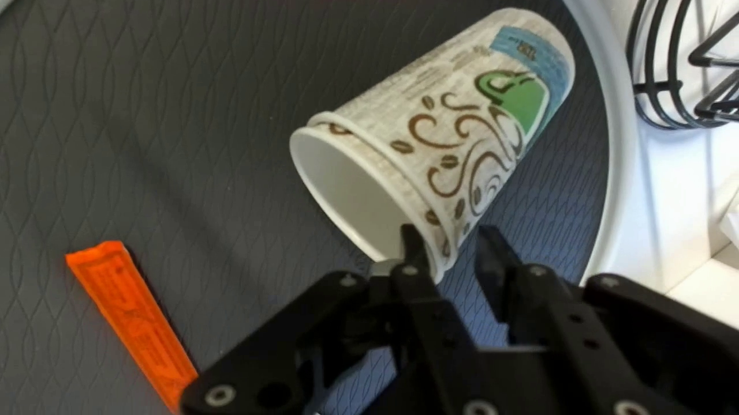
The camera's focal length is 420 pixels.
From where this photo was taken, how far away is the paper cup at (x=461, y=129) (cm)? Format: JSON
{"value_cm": 15.7}
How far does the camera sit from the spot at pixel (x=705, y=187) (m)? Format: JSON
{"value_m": 0.422}
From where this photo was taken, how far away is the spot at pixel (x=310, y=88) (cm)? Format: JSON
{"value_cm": 21.8}
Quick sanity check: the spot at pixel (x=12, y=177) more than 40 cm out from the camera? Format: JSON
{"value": false}
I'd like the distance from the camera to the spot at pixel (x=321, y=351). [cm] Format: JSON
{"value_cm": 10.8}
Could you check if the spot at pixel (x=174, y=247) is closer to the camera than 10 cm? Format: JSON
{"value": false}
